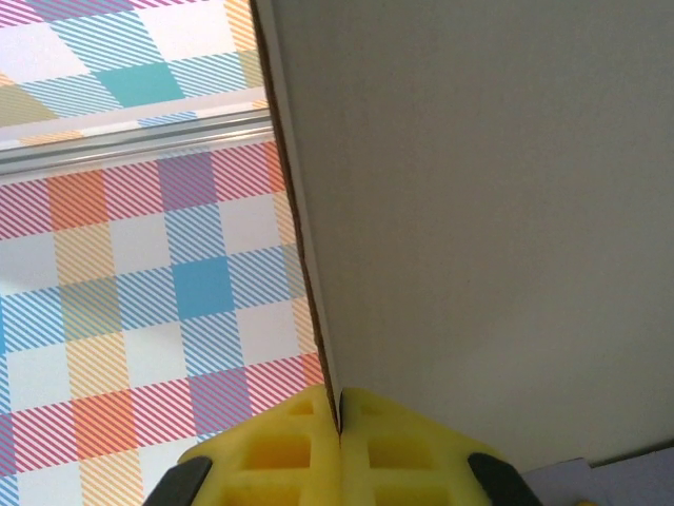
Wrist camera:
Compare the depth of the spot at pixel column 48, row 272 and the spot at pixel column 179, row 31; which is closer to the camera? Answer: the spot at pixel column 179, row 31
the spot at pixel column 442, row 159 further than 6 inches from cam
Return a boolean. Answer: false
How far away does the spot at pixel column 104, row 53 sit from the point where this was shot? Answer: roughly 18.4 inches
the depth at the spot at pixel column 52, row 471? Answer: roughly 23.8 inches
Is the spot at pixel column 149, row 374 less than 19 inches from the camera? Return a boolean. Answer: false
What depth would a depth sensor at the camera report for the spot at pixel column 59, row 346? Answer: roughly 24.6 inches
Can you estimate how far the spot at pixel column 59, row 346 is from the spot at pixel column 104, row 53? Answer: roughly 17.0 inches
